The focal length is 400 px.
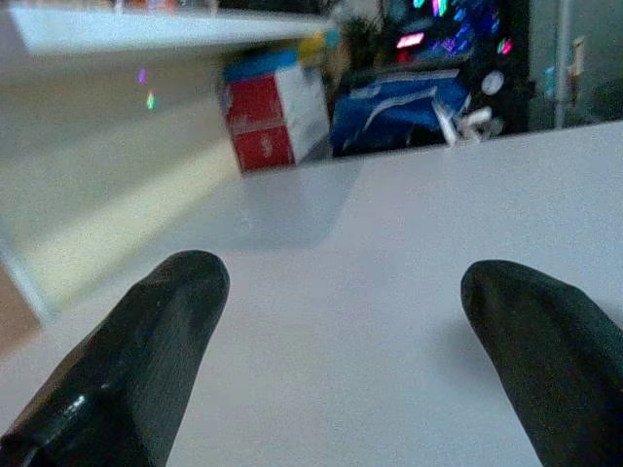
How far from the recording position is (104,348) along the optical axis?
0.199 feet

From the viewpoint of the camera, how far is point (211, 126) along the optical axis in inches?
33.11

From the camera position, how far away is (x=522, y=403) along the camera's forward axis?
8.1 cm

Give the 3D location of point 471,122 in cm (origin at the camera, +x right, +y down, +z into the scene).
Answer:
(34.8, -24.7, 87.6)

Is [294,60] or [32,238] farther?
[294,60]

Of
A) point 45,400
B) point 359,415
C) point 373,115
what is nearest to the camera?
point 45,400

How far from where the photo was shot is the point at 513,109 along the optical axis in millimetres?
1003

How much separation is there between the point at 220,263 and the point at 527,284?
0.229 ft

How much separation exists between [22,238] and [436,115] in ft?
2.426

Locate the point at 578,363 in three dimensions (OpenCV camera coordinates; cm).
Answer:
(4.3, 2.2, 6.4)

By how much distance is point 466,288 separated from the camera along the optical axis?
10.4 cm

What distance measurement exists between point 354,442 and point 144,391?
0.217 metres

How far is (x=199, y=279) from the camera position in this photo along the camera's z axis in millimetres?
86

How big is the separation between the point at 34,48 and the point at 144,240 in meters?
0.364

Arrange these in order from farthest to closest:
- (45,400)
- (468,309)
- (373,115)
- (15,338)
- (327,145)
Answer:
(327,145) > (373,115) > (15,338) > (468,309) > (45,400)

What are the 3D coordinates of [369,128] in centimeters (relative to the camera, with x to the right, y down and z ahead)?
(11.8, -22.8, 86.3)

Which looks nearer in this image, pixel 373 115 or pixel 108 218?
pixel 108 218

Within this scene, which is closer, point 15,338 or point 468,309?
point 468,309

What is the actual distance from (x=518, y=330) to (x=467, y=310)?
0.075 ft

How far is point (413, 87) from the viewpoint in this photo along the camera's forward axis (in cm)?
86.3

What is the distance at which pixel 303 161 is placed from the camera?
0.919 m

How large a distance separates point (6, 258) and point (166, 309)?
0.499 metres

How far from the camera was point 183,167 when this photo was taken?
2.515 ft
